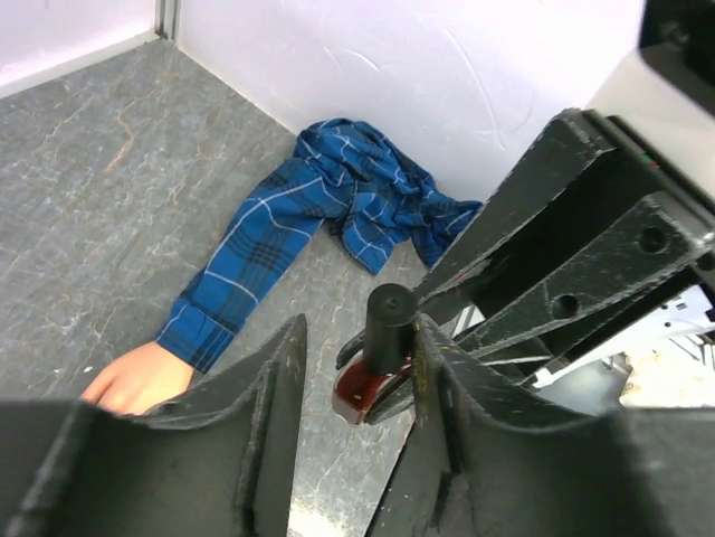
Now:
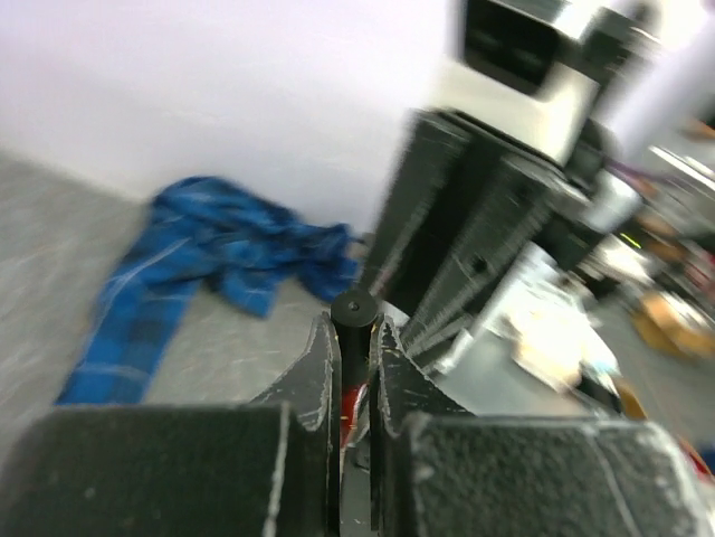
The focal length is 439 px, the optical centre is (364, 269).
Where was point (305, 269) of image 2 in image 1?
[426, 237]
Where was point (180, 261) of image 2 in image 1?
[311, 198]
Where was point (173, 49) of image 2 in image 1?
out of view
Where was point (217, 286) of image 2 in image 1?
[337, 231]
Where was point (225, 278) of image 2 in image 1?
[347, 224]
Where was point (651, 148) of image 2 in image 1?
out of view
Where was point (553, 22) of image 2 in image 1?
out of view
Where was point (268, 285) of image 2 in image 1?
[385, 243]
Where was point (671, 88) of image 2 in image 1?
out of view
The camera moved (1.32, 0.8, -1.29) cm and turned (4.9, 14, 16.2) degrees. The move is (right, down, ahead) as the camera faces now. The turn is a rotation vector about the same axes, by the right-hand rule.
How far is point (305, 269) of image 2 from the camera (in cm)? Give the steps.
In image 1: (426, 237)
Lens distortion: small
Corrected for the turn = (426, 237) rotated by (-4.9, -14, -16.2) degrees = (313, 273)
Parallax in x = 313 - 305 = 8 px, too small to triangulate
Estimated depth ≈ 76.2 cm
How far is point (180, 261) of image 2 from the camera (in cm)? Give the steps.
In image 1: (311, 198)
Lens distortion: small
Corrected for the turn = (311, 198) rotated by (-4.9, -14, -16.2) degrees = (185, 267)
Parallax in y = 267 - 261 = 6 px, too small to triangulate
Estimated depth ≈ 61.9 cm
